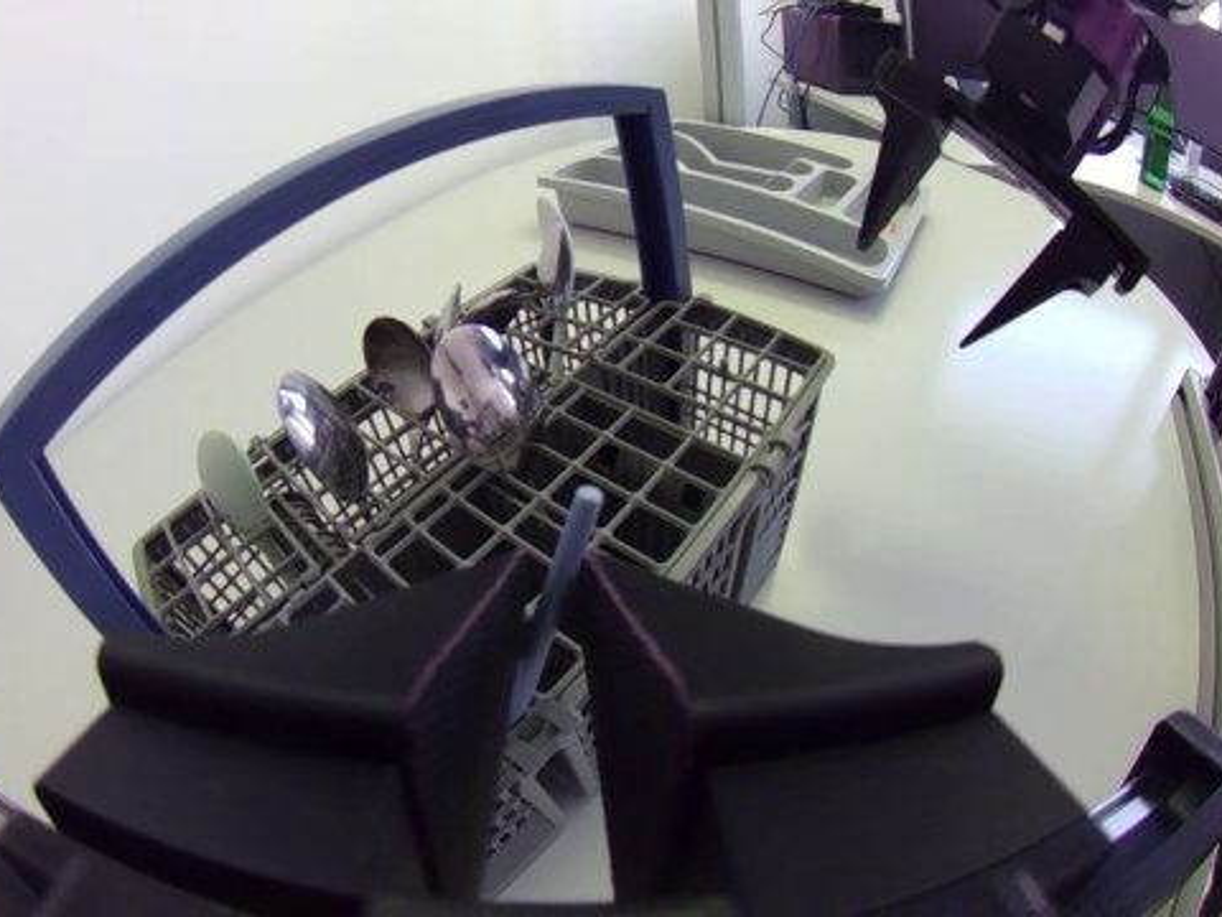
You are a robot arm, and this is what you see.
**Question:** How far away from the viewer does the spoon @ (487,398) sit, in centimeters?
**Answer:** Roughly 15.4 cm

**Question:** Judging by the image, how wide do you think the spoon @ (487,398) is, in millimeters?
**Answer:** Roughly 27 mm

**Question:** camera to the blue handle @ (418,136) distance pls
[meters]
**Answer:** Roughly 0.112 m

